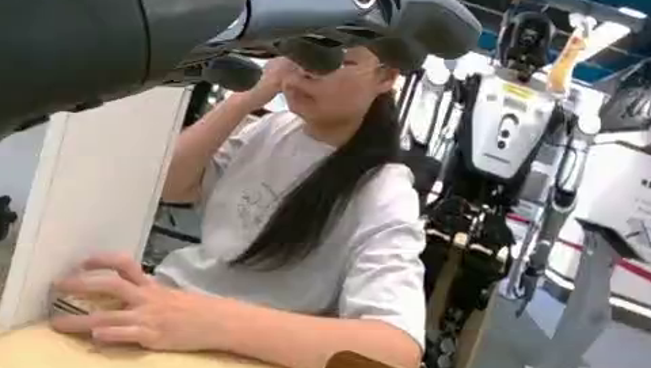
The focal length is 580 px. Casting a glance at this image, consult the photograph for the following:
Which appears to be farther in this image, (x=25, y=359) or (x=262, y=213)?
(x=262, y=213)

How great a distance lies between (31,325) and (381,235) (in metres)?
0.437

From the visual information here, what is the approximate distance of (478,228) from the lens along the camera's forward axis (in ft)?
6.649

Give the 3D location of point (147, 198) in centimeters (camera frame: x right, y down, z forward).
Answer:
(-18.9, 1.6, 62.0)

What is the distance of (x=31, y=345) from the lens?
458 millimetres

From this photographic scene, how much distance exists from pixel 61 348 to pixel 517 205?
1.797 m

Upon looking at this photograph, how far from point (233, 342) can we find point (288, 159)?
0.382 metres

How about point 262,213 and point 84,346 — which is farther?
point 262,213

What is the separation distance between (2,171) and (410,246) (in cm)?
49.0

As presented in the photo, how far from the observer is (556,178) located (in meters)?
1.959

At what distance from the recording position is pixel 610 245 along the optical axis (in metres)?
2.997

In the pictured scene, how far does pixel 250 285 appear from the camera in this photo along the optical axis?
861 mm

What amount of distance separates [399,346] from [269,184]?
350 millimetres

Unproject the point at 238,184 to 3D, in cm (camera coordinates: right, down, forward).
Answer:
(-13.7, 0.1, 91.7)

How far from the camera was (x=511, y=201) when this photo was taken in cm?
197.3

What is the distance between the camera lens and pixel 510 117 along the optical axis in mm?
1873

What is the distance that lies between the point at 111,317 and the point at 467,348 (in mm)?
1853

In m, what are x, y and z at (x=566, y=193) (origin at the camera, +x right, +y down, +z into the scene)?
(0.805, 0.033, 1.930)

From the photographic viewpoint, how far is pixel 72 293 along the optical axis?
524 millimetres

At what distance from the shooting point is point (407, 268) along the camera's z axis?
29.20 inches
